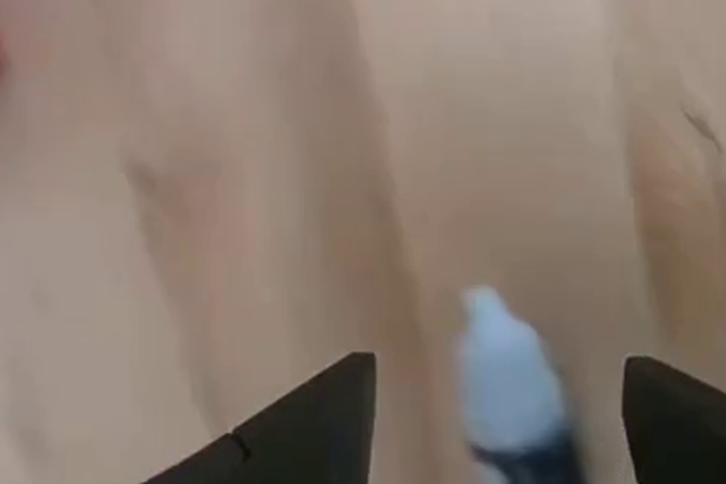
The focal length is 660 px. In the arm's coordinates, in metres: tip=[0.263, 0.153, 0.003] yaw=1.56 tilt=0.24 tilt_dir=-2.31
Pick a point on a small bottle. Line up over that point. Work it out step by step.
Small bottle: pixel (521, 430)
Spot straight below the gripper: (517, 360)
Error right in the picture ≈ 0.001 m
Error up in the picture ≈ -0.012 m
Picture right, in the arm's axes = (cos(yaw), sin(yaw)) = (cos(1.56), sin(1.56)) = (0.011, 1.000)
Picture up, in the arm's axes = (-sin(yaw), cos(yaw)) = (-1.000, 0.011)
Move = error right * picture right + error up * picture up = 0.001 * (0.011, 1.000) + (-0.012) * (-1.000, 0.011) = (0.012, 0.001) m
Goal = tip + move = (0.263, 0.153) + (0.012, 0.001) = (0.275, 0.154) m
Distance to move = sqrt(0.012^2 + 0.001^2) = 0.012 m
Lined up already (within 0.02 m)? 0.012 < 0.02, so yes
